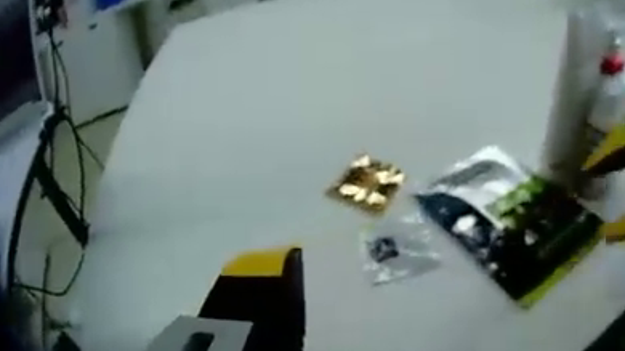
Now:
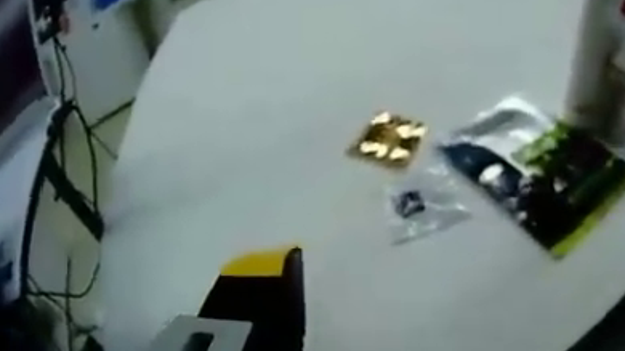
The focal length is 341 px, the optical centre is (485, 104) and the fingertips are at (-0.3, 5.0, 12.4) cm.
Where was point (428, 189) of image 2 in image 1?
[402, 236]
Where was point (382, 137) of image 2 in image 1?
[361, 180]
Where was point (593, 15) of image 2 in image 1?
[570, 75]
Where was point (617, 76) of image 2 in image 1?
[593, 134]
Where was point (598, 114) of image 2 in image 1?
[572, 171]
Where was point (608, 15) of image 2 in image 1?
[585, 75]
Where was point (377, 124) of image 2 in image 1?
[357, 167]
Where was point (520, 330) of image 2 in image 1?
out of view
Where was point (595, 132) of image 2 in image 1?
[568, 188]
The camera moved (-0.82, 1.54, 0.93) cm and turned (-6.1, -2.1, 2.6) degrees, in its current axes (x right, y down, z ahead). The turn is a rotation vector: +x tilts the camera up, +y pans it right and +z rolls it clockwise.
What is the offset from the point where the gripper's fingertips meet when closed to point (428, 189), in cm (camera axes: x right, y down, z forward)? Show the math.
Match in image 1: (402, 236)
Lens distortion: small
Without the rotation = (402, 236) rotated by (6.1, 2.1, -2.6) degrees = (423, 198)
Shift in y = 198 − 189 = 9 px, too small to triangulate
Depth ≈ 27.2 cm
Right of the camera ≈ -4.7 cm
Down from the camera ≈ 7.0 cm
Offset = (right, down, depth) − fingertips = (-4.7, 7.0, 27.2) − (-0.3, 5.0, 12.4) = (-4.4, 2.0, 14.8) cm
Between the fingers? no
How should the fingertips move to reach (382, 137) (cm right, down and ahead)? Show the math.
Match in image 1: (361, 180)
Lens distortion: too large to triangulate
Depth ≈ 31.9 cm
Right of the camera ≈ -10.0 cm
Down from the camera ≈ 3.2 cm
Offset = (right, down, depth) − fingertips = (-10.0, 3.2, 31.9) − (-0.3, 5.0, 12.4) = (-9.7, -1.8, 19.5) cm
Between the fingers? no
